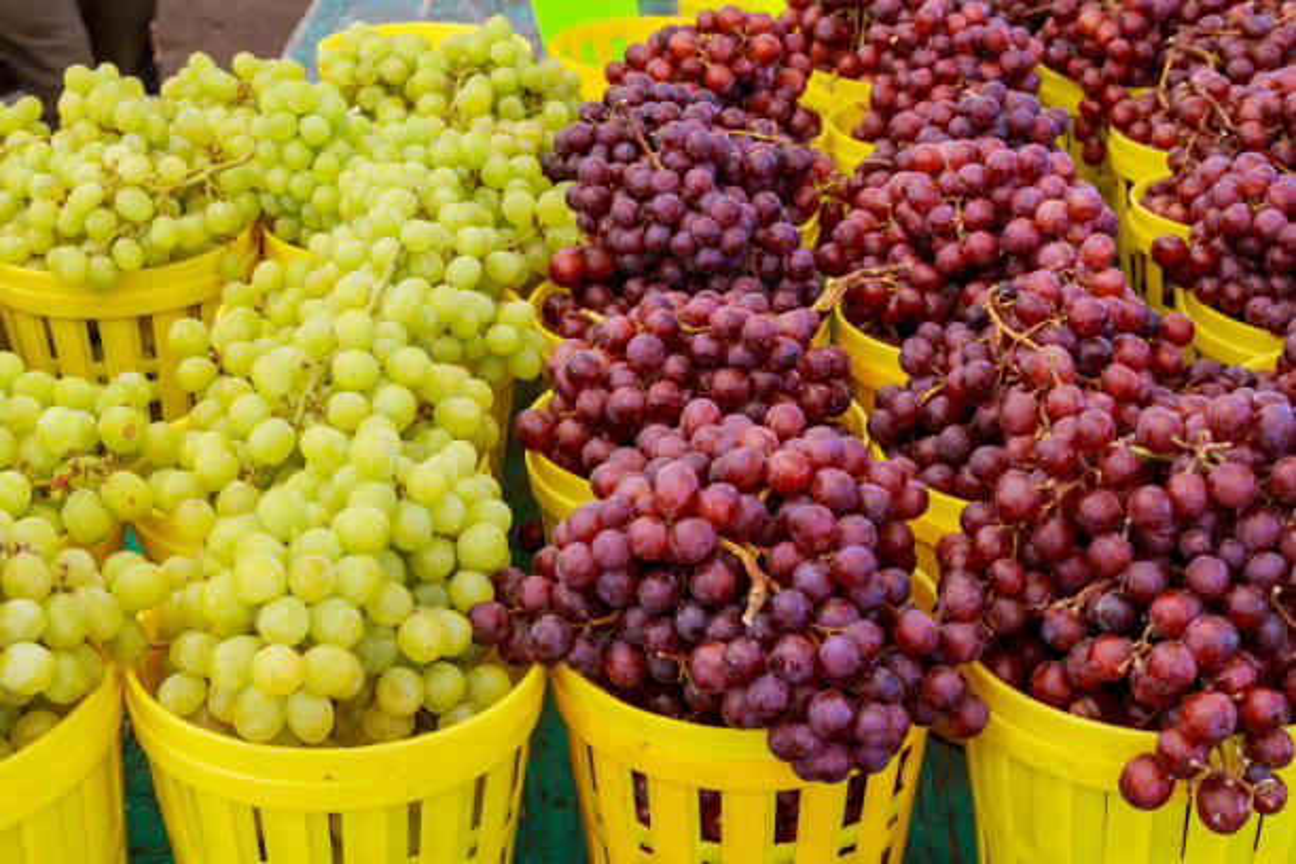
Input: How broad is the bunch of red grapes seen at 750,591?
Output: 6.6 in wide.
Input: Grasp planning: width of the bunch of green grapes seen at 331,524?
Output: About 6.9 in.
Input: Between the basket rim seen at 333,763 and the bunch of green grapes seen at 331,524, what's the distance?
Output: Estimated: 5.1 in.
